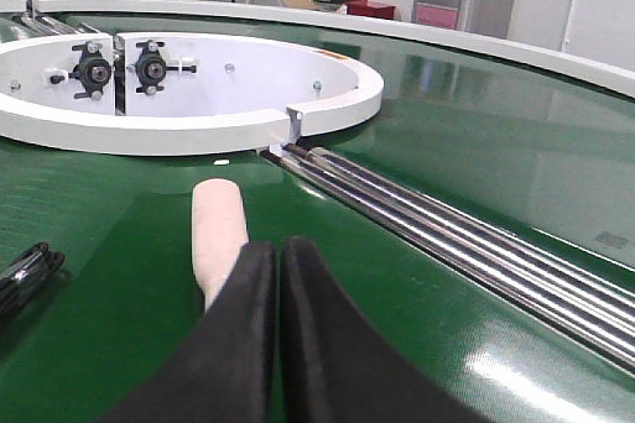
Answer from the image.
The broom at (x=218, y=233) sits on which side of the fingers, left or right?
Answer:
left
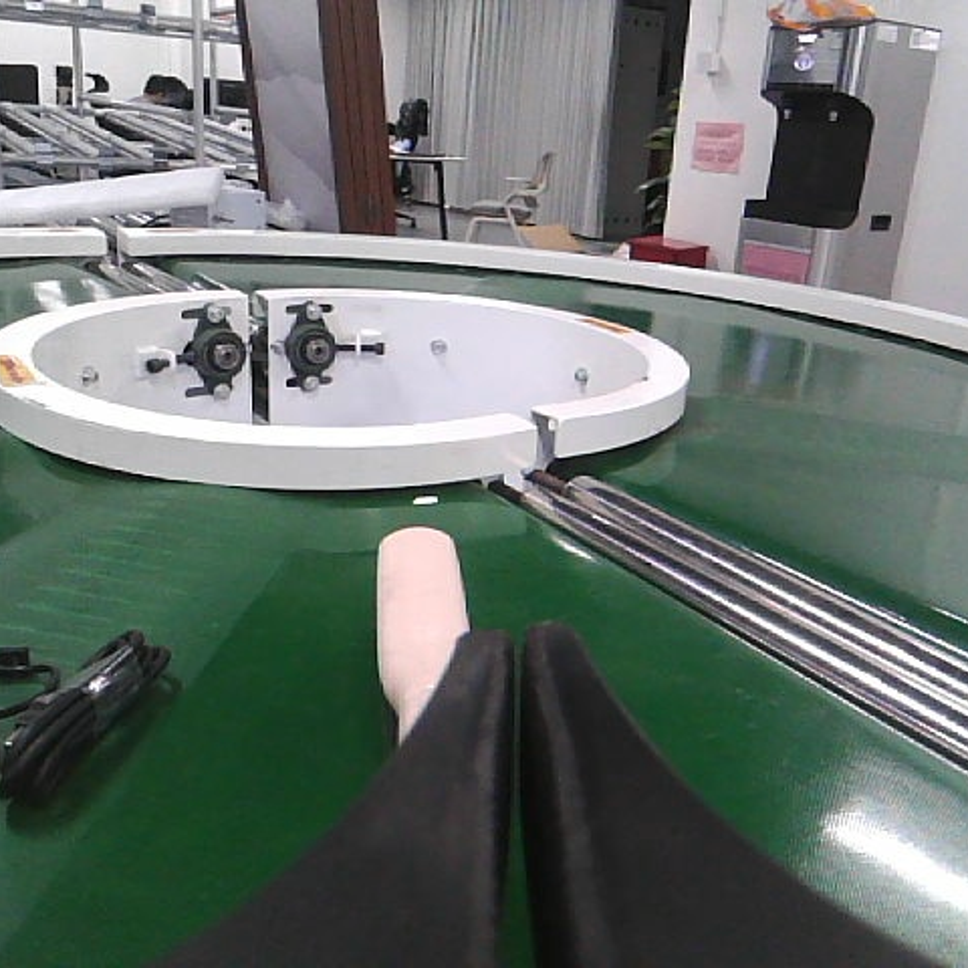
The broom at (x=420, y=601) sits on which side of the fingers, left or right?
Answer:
left
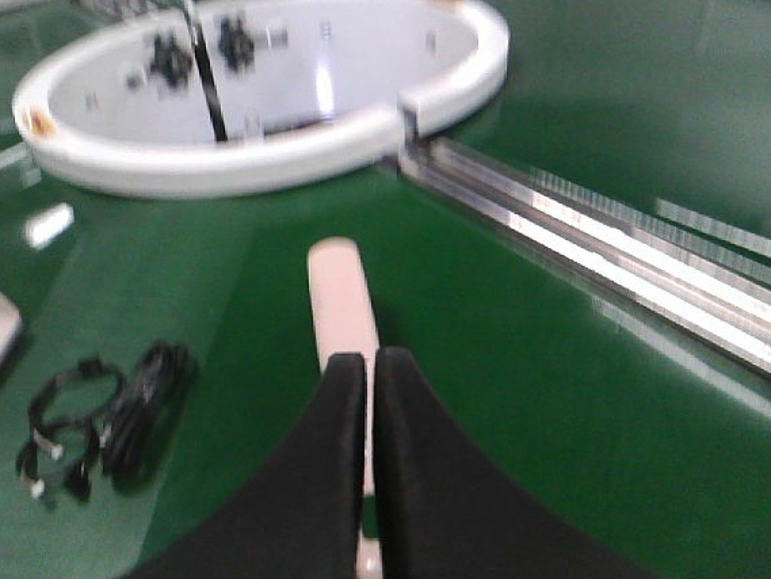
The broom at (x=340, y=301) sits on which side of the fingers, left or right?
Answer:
left
